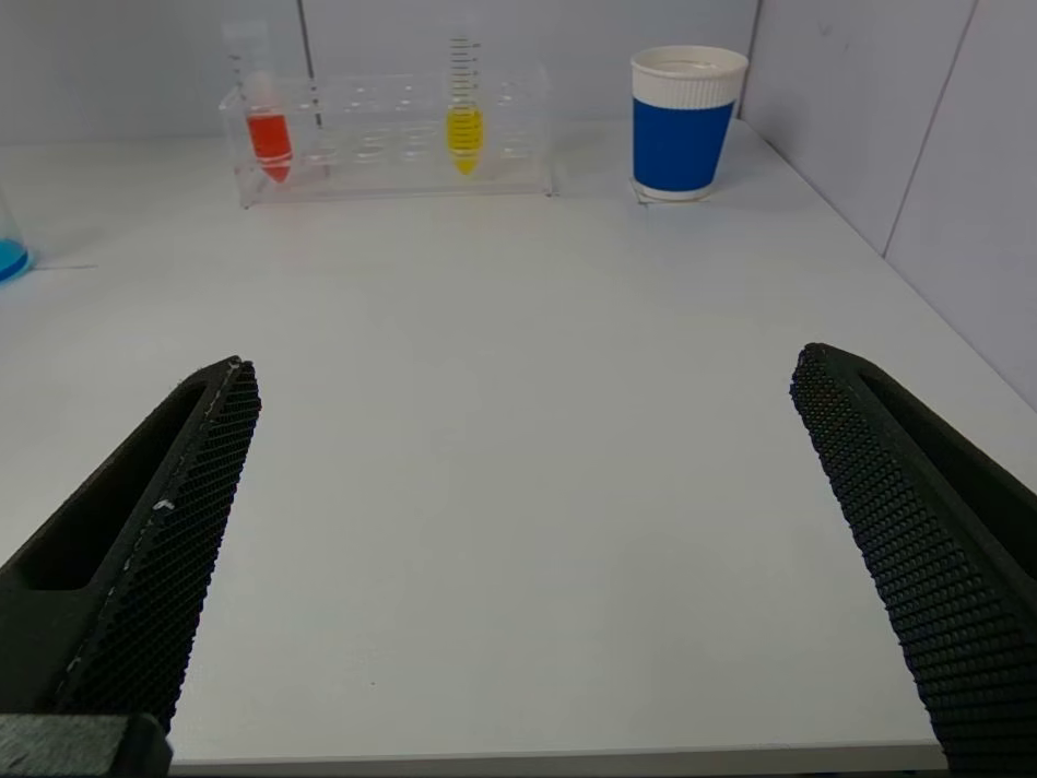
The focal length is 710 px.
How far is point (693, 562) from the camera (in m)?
0.26
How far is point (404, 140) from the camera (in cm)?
53.0
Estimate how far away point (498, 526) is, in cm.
28.1
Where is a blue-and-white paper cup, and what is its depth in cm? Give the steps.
Pixel: (686, 78)
Edge pixels: (690, 46), (690, 199)
Size in the image = 199 - 46 = 153 px
Actual size ≈ 10.7 cm
Distance from the camera = focal length × actual size / size in the image = 710 × 10.7 / 153 = 49.7 cm
